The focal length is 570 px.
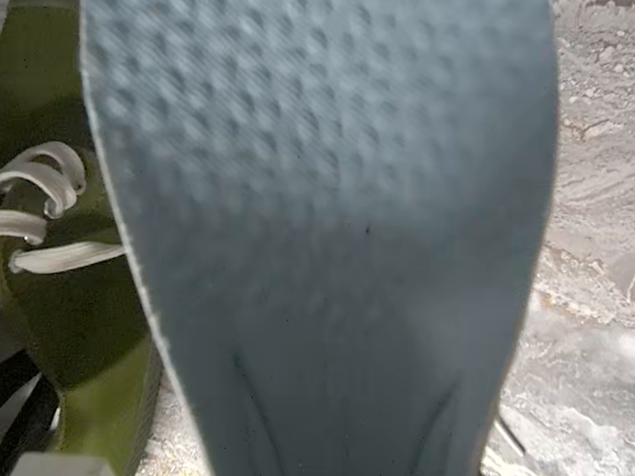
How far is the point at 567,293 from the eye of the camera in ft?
0.781

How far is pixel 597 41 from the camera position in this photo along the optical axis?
226 mm

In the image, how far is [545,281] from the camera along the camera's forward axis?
9.46 inches

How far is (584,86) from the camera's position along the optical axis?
229mm

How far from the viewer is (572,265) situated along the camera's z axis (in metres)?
0.236

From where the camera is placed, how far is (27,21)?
27.5 cm

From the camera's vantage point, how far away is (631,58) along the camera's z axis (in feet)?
0.731

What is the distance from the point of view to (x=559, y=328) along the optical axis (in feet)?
0.788
